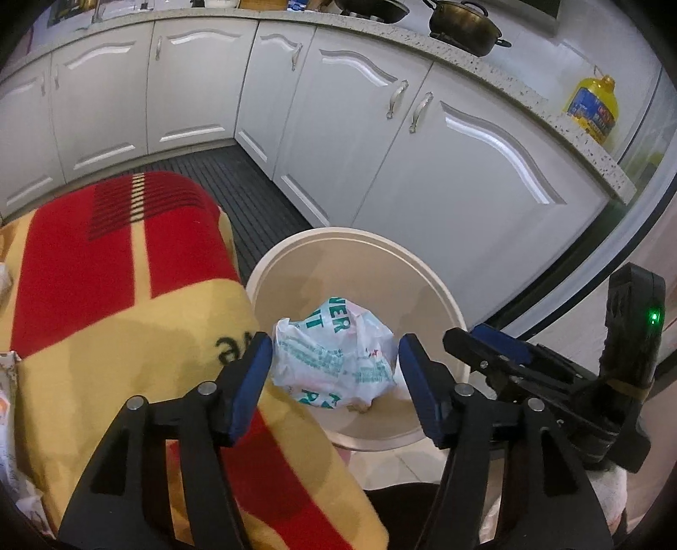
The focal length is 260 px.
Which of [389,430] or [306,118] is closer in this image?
[389,430]

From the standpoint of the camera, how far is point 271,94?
2.697ft

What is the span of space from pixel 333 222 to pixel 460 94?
55.1 centimetres

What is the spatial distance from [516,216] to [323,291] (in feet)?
1.300

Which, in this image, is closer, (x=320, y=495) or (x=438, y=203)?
(x=320, y=495)

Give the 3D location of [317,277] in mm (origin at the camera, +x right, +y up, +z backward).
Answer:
(-24, -1, -374)

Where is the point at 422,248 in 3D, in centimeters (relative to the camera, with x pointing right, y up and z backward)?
(21.6, 6.8, -61.2)

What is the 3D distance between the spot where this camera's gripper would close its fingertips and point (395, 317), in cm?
29.2

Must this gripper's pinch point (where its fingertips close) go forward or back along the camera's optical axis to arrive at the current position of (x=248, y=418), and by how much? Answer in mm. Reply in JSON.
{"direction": "back", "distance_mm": 53}

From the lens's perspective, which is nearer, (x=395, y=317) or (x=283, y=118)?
(x=395, y=317)

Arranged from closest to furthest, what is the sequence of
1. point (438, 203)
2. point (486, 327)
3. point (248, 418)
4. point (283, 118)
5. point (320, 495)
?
1. point (248, 418)
2. point (320, 495)
3. point (486, 327)
4. point (438, 203)
5. point (283, 118)

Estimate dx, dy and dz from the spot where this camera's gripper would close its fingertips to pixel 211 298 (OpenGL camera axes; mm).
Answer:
(-77, 21, -20)

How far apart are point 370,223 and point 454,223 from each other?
0.825ft

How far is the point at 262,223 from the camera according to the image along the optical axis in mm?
921

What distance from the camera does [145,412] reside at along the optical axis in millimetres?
56

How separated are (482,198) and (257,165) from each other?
1.039 metres

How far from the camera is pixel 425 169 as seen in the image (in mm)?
522

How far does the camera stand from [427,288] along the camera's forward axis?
1.146ft

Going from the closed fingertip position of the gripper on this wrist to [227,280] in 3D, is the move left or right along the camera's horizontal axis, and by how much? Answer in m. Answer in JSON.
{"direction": "left", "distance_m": 0.073}

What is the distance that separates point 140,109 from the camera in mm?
701

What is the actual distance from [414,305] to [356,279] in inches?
3.81

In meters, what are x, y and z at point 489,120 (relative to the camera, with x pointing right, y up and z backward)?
(0.297, 0.299, -0.367)

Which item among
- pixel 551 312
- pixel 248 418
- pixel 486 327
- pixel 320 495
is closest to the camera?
pixel 248 418

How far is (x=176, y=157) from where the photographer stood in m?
1.022

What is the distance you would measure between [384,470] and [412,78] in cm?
94.9

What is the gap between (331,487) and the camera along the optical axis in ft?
0.355

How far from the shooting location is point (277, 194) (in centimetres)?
104.0
